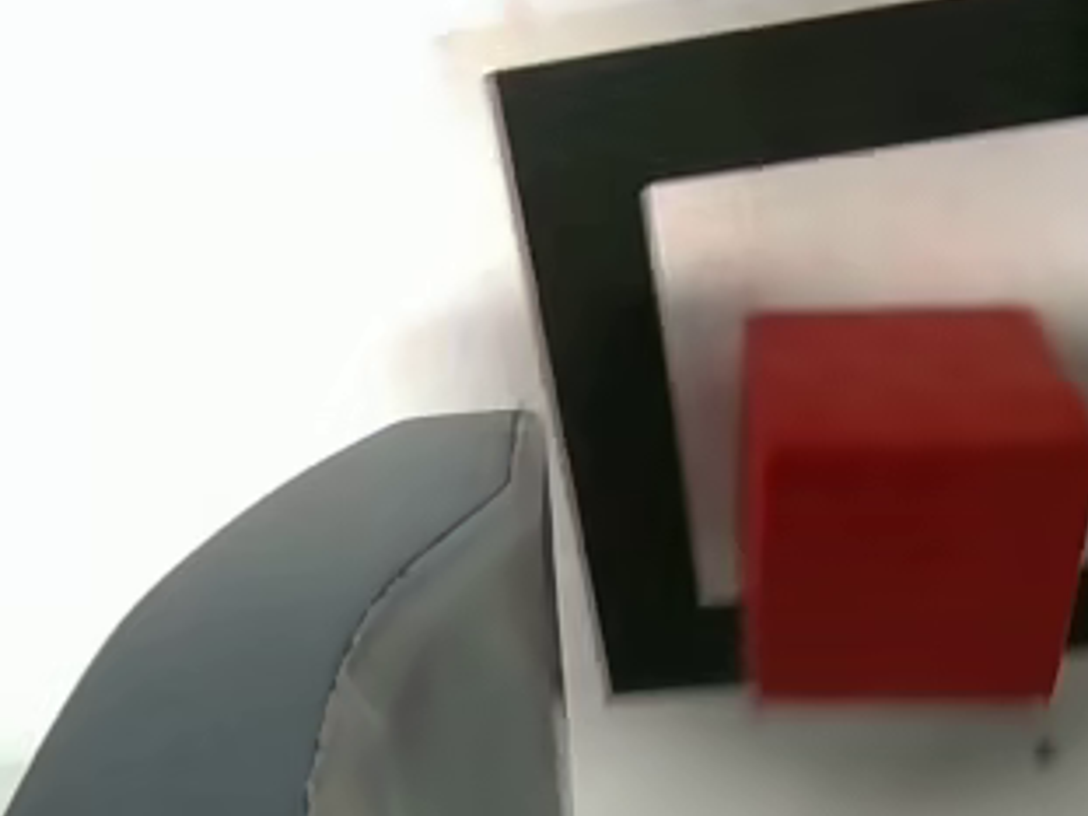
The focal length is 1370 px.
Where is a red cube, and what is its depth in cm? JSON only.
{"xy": [914, 443], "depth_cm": 16.1}
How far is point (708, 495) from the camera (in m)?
0.212
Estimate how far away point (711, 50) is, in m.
0.175
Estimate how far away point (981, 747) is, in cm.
23.6
